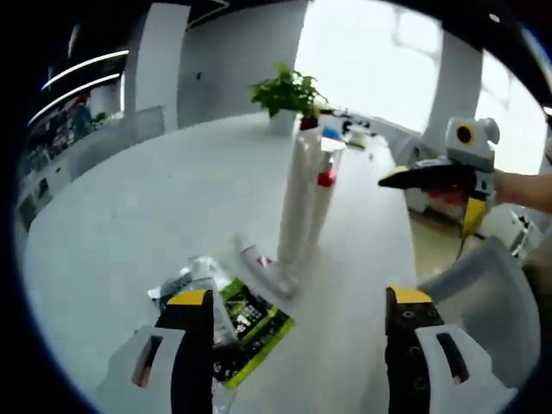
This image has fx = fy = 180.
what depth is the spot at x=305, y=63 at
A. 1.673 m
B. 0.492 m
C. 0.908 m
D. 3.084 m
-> A. 1.673 m
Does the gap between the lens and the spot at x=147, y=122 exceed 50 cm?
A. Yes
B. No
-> A. Yes
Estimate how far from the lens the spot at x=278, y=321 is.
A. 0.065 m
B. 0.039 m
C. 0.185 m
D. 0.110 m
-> C. 0.185 m
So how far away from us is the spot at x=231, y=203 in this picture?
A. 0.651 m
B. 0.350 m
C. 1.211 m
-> B. 0.350 m
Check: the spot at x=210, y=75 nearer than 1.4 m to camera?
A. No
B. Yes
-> A. No
